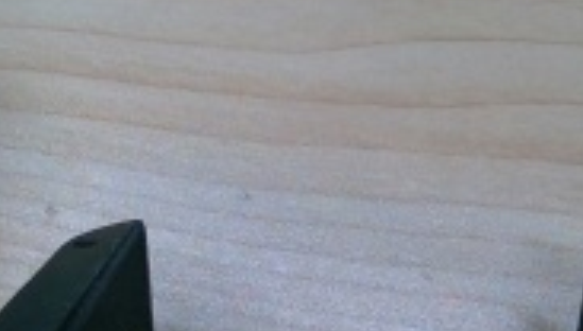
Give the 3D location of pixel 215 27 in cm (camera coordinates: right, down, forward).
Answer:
(-1.5, -2.7, 14.4)

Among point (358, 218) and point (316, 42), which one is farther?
point (316, 42)

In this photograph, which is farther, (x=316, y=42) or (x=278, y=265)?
(x=316, y=42)

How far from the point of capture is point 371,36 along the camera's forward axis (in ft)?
0.47

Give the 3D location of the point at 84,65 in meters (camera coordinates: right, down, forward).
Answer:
(-0.040, -0.019, 0.138)

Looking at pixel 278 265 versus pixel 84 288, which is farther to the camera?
pixel 278 265

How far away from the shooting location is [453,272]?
11.2 cm

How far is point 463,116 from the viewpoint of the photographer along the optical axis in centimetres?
13.0

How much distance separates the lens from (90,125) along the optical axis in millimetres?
130

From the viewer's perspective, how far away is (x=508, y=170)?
123mm

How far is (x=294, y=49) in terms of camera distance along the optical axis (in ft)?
0.46

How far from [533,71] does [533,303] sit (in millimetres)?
50

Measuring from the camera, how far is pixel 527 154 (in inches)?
4.93

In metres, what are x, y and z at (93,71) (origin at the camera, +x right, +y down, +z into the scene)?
(-0.038, -0.018, 0.137)

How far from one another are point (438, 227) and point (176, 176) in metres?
0.05

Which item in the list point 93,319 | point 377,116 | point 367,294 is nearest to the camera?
point 93,319

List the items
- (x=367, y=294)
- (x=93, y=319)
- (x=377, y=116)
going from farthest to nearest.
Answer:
(x=377, y=116) → (x=367, y=294) → (x=93, y=319)

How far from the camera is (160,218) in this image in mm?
118

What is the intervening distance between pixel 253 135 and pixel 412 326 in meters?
0.05

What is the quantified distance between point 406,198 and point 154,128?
4.7cm

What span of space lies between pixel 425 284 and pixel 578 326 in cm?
2.5

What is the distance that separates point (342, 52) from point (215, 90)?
26mm

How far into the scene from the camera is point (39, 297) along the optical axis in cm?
7.1
